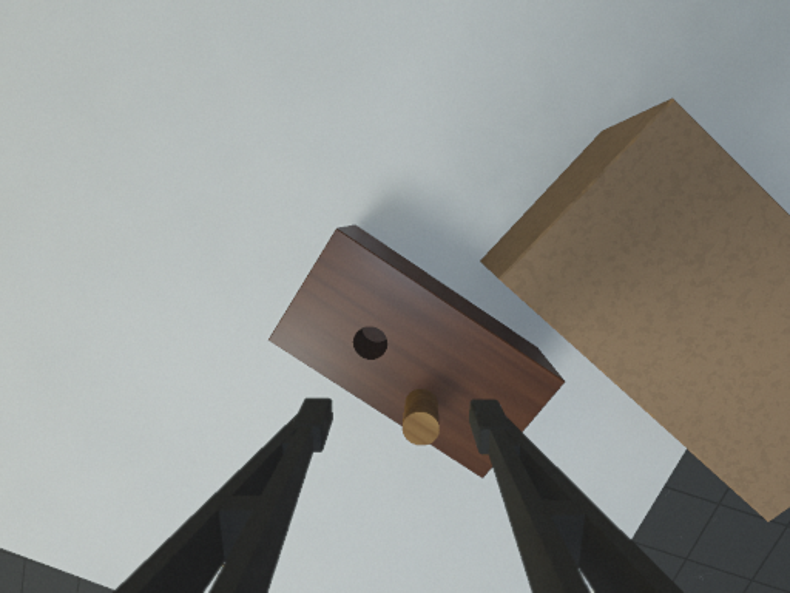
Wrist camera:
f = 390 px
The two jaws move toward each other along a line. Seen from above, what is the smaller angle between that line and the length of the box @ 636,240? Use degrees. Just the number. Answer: 41
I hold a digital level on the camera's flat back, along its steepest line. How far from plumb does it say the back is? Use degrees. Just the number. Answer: 77
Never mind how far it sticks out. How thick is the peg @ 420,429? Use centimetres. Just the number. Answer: 1.3
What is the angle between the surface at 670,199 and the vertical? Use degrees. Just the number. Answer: 90
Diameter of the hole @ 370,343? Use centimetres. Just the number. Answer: 1.4
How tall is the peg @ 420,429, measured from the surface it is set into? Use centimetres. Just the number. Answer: 1.9
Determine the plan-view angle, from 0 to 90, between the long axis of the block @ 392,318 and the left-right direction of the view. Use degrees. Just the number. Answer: 33
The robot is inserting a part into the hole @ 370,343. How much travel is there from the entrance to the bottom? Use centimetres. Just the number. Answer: 2.2
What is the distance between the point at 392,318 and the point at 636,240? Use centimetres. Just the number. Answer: 8.8
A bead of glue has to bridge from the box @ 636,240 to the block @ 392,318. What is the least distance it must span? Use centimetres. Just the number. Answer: 1.2
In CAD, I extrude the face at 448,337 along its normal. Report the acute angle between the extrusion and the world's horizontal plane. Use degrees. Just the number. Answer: 90
